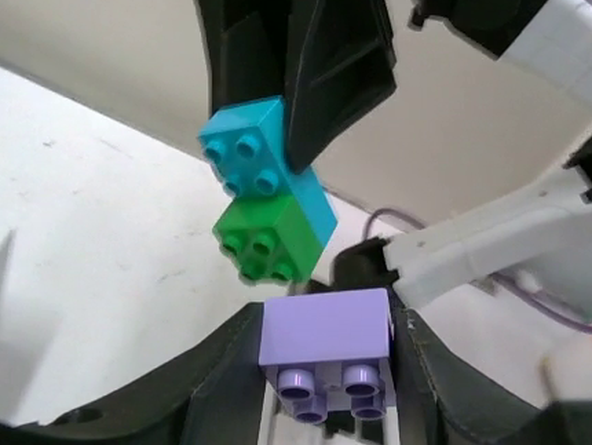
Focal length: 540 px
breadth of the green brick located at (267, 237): 1.5 in
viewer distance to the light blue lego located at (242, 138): 7.9 in
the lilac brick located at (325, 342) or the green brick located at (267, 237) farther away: the green brick
